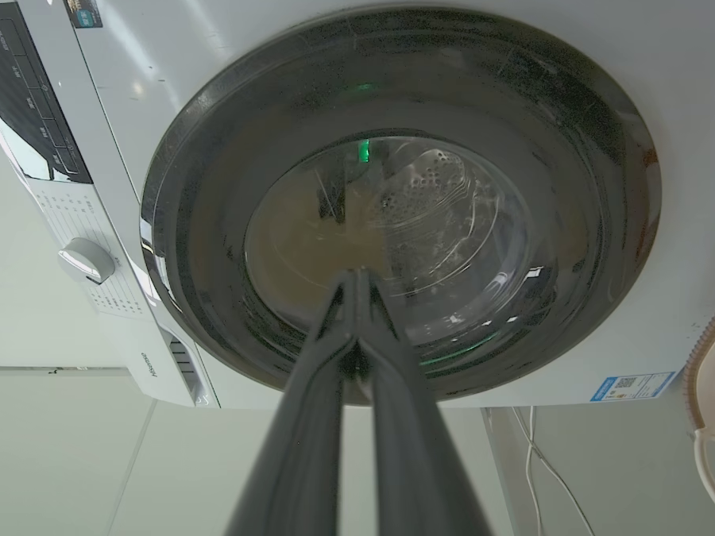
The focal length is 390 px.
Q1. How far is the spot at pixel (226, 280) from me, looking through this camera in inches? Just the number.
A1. 16.1

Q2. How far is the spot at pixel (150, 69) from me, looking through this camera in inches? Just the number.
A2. 12.0

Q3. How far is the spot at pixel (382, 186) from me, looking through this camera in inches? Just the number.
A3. 16.1

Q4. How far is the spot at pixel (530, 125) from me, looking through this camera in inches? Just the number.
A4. 11.9

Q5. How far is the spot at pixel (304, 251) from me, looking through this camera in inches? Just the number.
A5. 17.6

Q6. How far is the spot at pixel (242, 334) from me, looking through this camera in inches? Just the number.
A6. 18.1

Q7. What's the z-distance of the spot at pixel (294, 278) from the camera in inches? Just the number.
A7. 18.3

